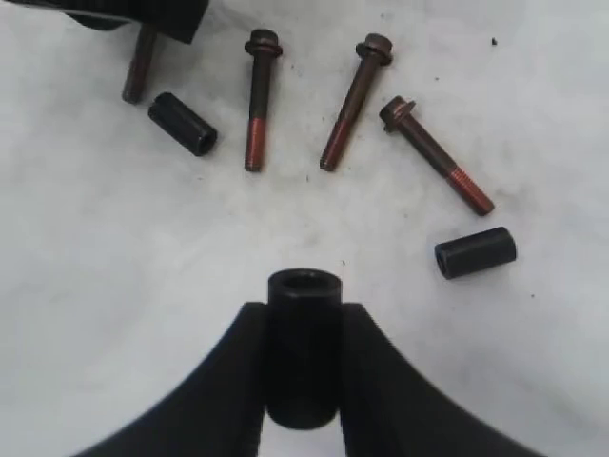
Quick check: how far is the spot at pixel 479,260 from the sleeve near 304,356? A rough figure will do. 15cm
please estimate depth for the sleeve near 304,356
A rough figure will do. 10cm
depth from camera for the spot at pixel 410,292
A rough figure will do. 24cm
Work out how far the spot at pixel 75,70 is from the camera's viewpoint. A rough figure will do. 26cm
